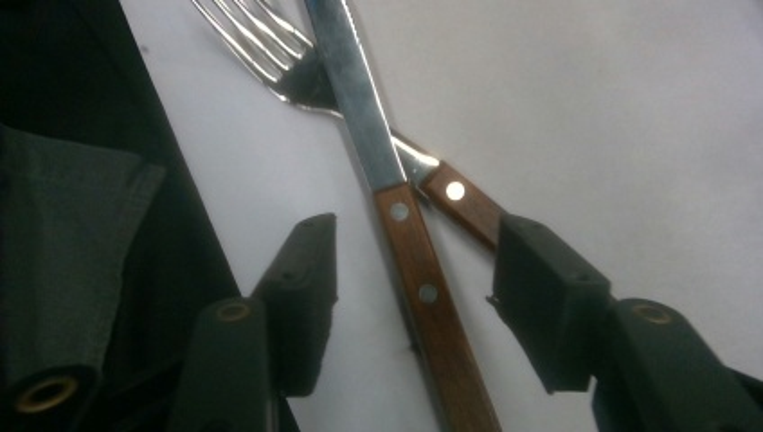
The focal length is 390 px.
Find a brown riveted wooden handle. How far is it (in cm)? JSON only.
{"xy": [441, 337], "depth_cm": 12.4}
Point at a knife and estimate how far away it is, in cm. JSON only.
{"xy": [466, 409], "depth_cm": 12.1}
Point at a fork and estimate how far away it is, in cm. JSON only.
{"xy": [270, 47], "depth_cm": 14.9}
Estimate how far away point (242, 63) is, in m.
0.148
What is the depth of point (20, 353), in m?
0.181
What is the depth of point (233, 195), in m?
0.141
